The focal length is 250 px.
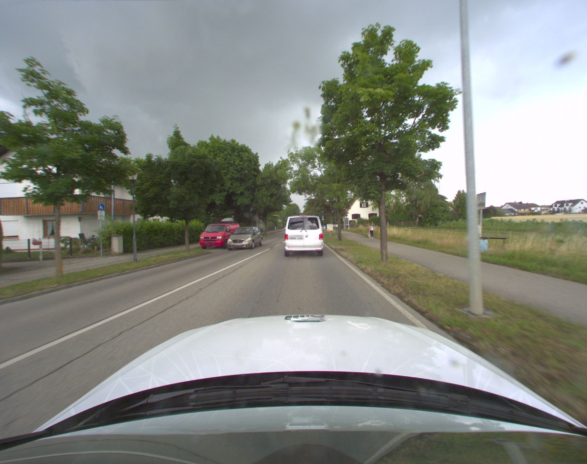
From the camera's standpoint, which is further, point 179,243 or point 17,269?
point 179,243

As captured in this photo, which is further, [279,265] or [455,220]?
[455,220]

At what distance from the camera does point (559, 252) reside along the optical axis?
7006 millimetres

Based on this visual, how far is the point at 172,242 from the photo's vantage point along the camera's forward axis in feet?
67.2

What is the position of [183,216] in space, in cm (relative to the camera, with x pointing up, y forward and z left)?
(87, 1374, 606)

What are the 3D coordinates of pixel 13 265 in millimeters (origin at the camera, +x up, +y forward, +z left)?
(-1782, 14056, 15233)

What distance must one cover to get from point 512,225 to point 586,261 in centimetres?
3045

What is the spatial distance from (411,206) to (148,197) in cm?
4864

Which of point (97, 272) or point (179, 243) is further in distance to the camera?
point (179, 243)

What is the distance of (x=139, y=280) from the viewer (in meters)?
8.21

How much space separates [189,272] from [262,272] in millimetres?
2705

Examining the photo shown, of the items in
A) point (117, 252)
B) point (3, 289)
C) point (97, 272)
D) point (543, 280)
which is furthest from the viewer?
point (117, 252)

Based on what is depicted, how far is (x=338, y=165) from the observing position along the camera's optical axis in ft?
33.7

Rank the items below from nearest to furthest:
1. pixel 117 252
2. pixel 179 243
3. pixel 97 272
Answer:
pixel 97 272, pixel 117 252, pixel 179 243

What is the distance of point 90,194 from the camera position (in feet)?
30.8

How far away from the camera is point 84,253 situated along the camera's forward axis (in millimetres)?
15885

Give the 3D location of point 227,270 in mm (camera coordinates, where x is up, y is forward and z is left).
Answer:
(-1325, 8838, 2306)

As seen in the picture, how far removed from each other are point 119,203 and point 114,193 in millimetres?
12552

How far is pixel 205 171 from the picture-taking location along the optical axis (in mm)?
14474

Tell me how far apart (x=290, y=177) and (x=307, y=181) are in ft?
4.41

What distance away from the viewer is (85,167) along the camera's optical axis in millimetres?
7789

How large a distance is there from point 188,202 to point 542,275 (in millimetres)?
14778

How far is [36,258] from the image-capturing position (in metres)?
15.6
